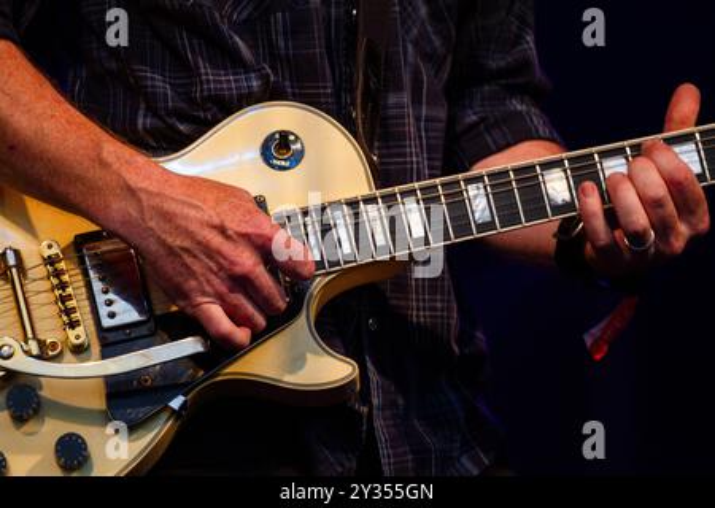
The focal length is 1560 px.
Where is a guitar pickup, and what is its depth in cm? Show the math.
Pixel: (115, 288)
Edges: (94, 232), (134, 337)
Size in pixels = sqrt((134 - 94)^2 + (337 - 232)^2) = 112 px
True size ≈ 8.5 cm
Distance from the camera = focal length * true size / size in pixels = 1560 * 8.5 / 112 = 118.4 cm
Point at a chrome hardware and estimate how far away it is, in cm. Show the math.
Pixel: (64, 296)
Edges: (46, 240), (81, 351)
Size in pixels = sqrt((81 - 46)^2 + (351 - 240)^2) = 116 px
True size ≈ 8.7 cm
Distance from the camera = focal length * true size / size in pixels = 1560 * 8.7 / 116 = 117.0 cm
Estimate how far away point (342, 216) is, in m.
1.21
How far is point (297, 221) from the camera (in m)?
1.20
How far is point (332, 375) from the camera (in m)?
1.18
